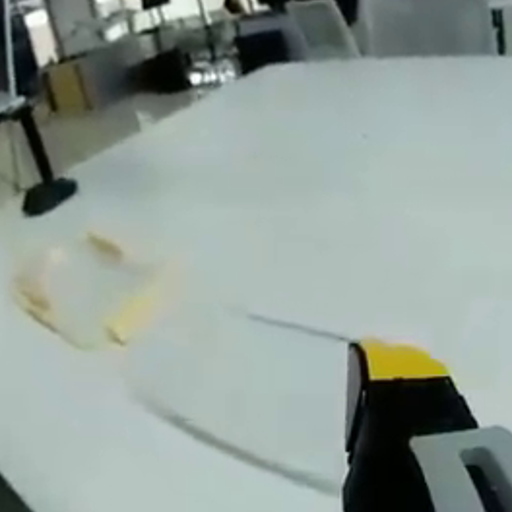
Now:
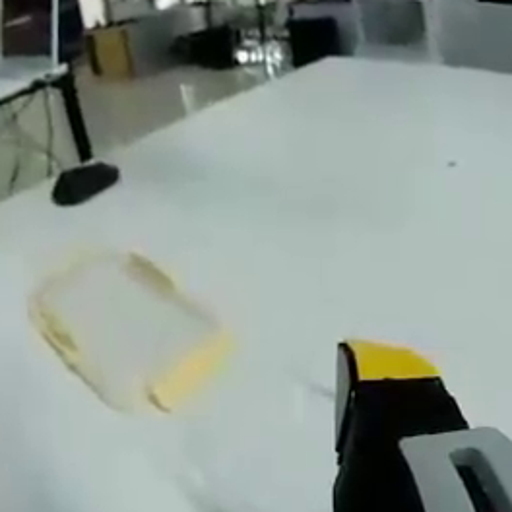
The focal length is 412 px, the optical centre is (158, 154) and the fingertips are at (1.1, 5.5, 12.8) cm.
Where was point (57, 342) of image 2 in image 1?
[34, 308]
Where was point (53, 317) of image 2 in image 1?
[30, 293]
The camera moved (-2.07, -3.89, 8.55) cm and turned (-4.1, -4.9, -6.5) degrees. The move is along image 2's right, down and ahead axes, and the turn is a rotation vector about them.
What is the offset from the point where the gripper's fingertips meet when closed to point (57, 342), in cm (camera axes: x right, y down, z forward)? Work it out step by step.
Match in image 1: (34, 308)
Lens distortion: large, but it mostly cancels out here
With the camera's turn undone = (34, 308) rotated by (4.1, 4.9, 6.5) degrees = (60, 260)
Parallax in y = 260 - 342 = -82 px
Pixels from centre = 260 - 154 = 106 px
Depth = (focal length · move down - pixels from centre · move ahead) / parallax = (412 · (-3.89) - 106 · 8.55) / (-82) = (-1602.68 - 906.3) / (-82) = -2508.98 / (-82) = 30.6 cm
Right of the camera ≈ -8.3 cm
Down from the camera ≈ 15.4 cm
From the fingertips = (right, down, depth) - fingertips = (-8.3, 15.4, 30.6) - (1.1, 5.5, 12.8) = (-9.4, 9.9, 17.8) cm
If I closed now, would that point be between the fingertips? no
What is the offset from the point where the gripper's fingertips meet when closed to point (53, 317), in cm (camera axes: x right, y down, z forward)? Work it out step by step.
Match in image 1: (30, 293)
Lens distortion: large, but it mostly cancels out here
With the camera's turn undone = (30, 293) rotated by (4.1, 4.9, 6.5) degrees = (57, 245)
Parallax in y = 245 - 317 = -72 px
Pixels from centre = 245 - 154 = 91 px
Depth = (focal length · move down - pixels from centre · move ahead) / parallax = (412 · (-3.89) - 91 · 8.55) / (-72) = (-1602.68 - 778.05) / (-72) = -2380.73 / (-72) = 33.1 cm
Right of the camera ≈ -9.2 cm
Down from the camera ≈ 14.2 cm
From the fingertips = (right, down, depth) - fingertips = (-9.2, 14.2, 33.1) - (1.1, 5.5, 12.8) = (-10.3, 8.7, 20.3) cm
If I closed now, would that point be between the fingertips? no
